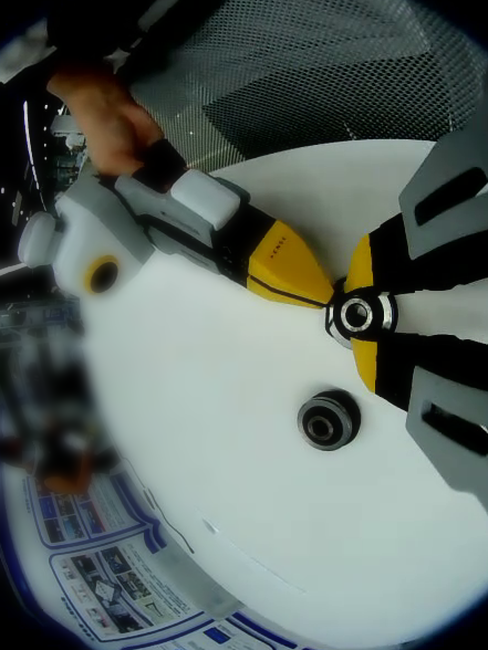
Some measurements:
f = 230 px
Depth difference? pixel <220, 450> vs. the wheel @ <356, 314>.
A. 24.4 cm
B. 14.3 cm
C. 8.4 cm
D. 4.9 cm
B.
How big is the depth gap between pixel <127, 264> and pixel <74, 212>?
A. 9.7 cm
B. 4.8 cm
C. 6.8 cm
B.
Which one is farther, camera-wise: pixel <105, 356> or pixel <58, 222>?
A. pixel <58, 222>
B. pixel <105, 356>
B.
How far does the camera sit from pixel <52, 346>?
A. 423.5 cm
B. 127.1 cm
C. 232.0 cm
C.
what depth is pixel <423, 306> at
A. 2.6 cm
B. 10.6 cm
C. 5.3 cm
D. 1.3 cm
B.
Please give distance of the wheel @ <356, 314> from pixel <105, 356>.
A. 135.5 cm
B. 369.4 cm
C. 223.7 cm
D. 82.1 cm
D.
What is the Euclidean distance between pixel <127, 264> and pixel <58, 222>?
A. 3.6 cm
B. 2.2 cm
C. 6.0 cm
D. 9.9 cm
C.
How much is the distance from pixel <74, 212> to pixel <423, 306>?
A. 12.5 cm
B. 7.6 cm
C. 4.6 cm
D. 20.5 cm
D.
